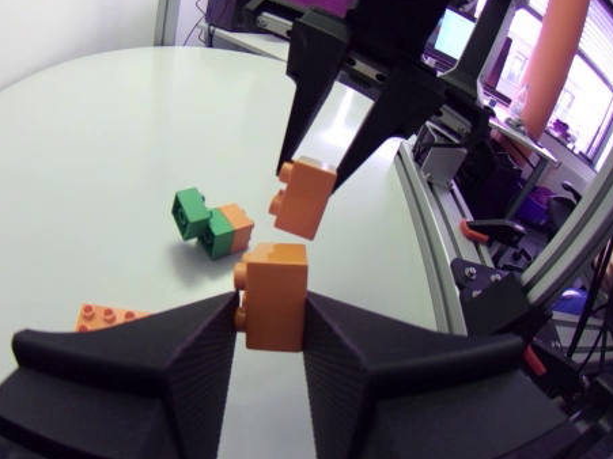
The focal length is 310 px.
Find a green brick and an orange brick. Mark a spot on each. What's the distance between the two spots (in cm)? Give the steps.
Green brick: at (189, 207), depth ≈ 25.3 cm
Orange brick: at (298, 205), depth ≈ 13.5 cm
Offset across the image ≈ 7.9 cm
Depth offset = 25.3 - 13.5 = 11.8 cm
Straight-line distance = √(offset across the image² + depth offset²) = √(7.9² + 11.8²) = 14.2 cm
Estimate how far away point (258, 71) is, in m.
0.758
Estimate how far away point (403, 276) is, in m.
0.299
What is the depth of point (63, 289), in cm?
21.0
